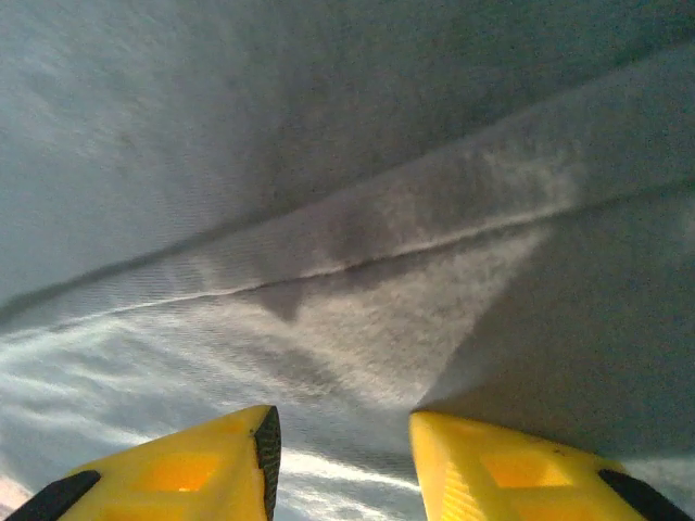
- depth of the point at <571, 380>
Answer in millimeters. Roughly is fine.
= 67
- depth of the point at <545, 159>
Answer in millimeters. Roughly is fine.
= 51
- depth of the point at <337, 284>
Answer in millimeters. Roughly is fine.
= 77
- depth of the point at <496, 462>
Answer in millimeters. Roughly is fine.
= 70
- depth of the point at <81, 127>
Answer in millimeters. Roughly is fine.
= 84
- depth of the point at <343, 212>
Answer in millimeters. Roughly is fine.
= 68
